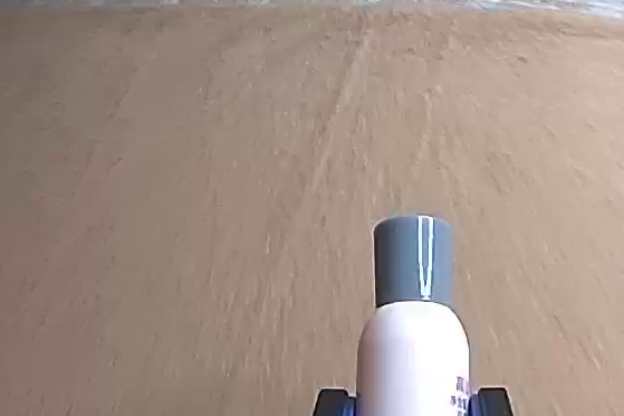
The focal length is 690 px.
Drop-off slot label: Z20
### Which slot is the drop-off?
The drop-off slot is Z20.

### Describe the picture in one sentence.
A white bottle with a grey cap sits between two dark gripper fingers above a plain brown surface.

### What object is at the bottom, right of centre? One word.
Bottle

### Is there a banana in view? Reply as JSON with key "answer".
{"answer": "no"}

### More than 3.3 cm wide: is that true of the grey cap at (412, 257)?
no

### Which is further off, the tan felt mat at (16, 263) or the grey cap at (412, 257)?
the tan felt mat

